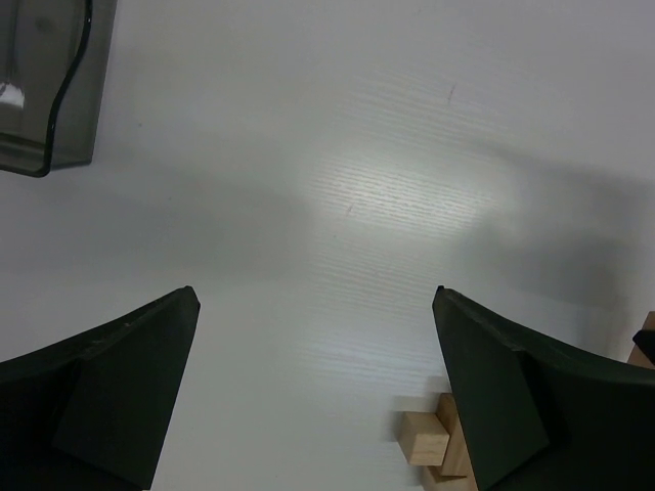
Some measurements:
If the translucent grey bin at (55, 41) were nudged away from the picture's centre line, which way would it travel, left or right?
Left.
Would lifting the translucent grey bin at (55, 41) straight up in the picture leave it on the right side of the image?
No.
